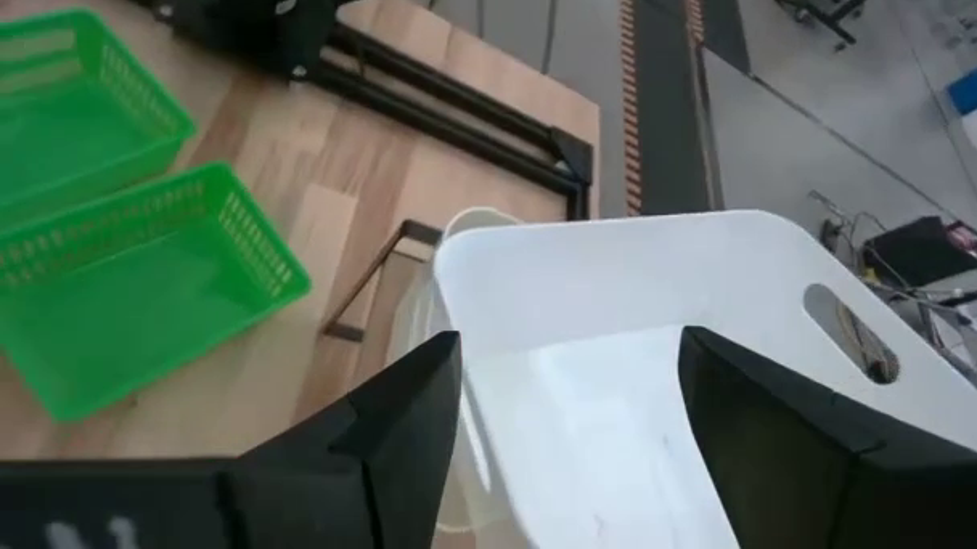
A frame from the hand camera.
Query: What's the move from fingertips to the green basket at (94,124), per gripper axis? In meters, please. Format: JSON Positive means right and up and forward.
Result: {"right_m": -0.323, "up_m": 0.018, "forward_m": 0.296}
